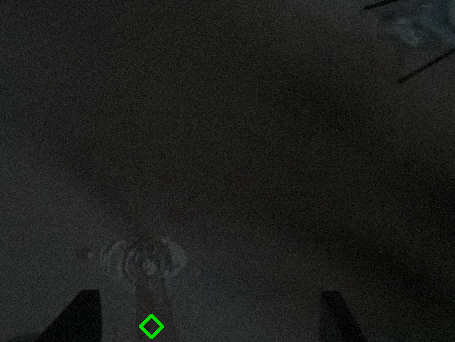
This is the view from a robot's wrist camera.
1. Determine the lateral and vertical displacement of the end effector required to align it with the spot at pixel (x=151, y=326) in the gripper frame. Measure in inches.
2.1 left, 3.0 down
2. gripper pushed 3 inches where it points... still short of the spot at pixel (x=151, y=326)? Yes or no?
Yes
